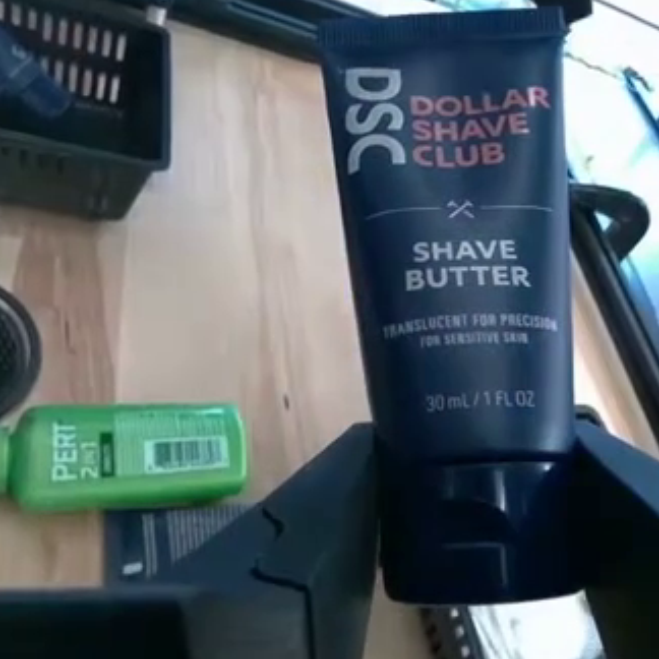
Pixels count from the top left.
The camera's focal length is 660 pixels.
Input: A shout from the camera bounces off each object. Which of the dark blue shave-butter tube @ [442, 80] or the green bottle @ [90, 456] sends its echo back slower?
Output: The green bottle
Input: If this shot were printed on clear film and looked at from the front, would the green bottle @ [90, 456] appear on the right or left of the dark blue shave-butter tube?
Output: Left
Input: Would a depth camera at this viewpoint give the green bottle @ [90, 456] a greater depth reading than the dark blue shave-butter tube?
Output: Yes
Input: In the camera's image, would moving the dark blue shave-butter tube straight to the left head it toward the green bottle @ [90, 456]?
Output: Yes
Input: In a NumPy image array indexed as img[row, col] with row 0 at the top, is the row index of the dark blue shave-butter tube smaller than that of the green bottle @ [90, 456]?
Output: Yes
